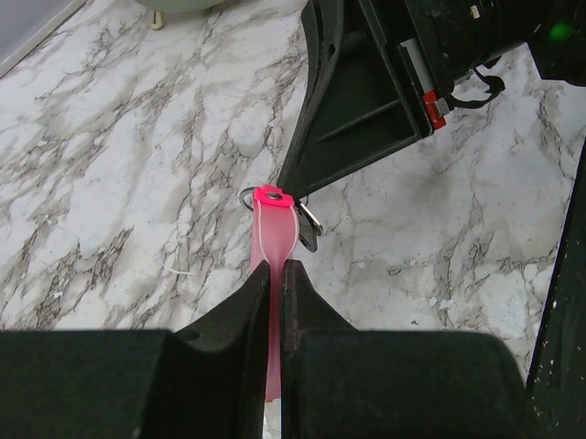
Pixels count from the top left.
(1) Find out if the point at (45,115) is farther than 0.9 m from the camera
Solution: no
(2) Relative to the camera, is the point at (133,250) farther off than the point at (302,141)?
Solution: yes
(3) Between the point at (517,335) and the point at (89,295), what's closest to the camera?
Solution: the point at (517,335)
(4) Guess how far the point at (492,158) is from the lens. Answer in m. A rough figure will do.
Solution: about 0.36 m
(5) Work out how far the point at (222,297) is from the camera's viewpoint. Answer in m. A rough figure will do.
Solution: about 0.32 m
